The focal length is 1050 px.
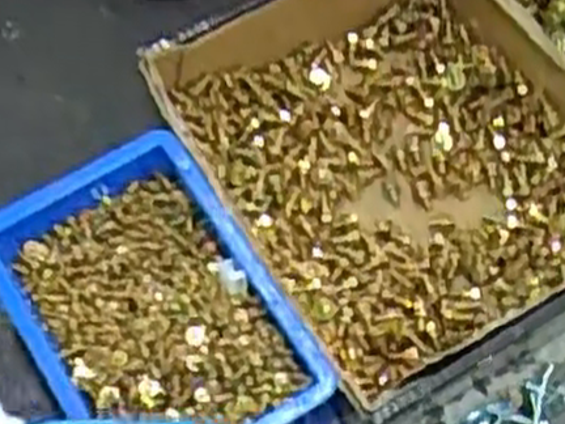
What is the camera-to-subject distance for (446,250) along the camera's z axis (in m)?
0.486

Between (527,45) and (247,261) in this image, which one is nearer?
(247,261)

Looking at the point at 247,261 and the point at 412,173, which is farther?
the point at 412,173

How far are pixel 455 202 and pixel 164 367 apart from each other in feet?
0.529

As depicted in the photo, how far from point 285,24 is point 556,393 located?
0.212m

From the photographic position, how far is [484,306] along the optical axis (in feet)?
1.536

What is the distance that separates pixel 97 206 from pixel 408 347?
0.150m

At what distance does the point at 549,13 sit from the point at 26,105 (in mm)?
263

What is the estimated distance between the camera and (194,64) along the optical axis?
0.492 m

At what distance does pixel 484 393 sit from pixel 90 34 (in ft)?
0.857

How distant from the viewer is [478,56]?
52.7cm

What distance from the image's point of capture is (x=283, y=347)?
1.408 feet

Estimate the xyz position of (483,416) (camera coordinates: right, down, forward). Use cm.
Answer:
(8.8, 9.0, 45.3)

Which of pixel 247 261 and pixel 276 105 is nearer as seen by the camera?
pixel 247 261

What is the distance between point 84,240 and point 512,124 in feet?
0.680

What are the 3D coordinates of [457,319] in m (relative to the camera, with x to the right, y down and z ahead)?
(0.079, 0.049, 0.471)

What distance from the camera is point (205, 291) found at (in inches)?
17.44

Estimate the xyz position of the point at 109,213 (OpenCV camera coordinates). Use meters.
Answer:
(-0.075, 0.001, 0.470)

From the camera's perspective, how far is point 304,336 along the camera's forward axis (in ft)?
1.414

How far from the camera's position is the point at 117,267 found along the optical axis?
46.6cm

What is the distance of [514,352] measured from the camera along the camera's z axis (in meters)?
0.468
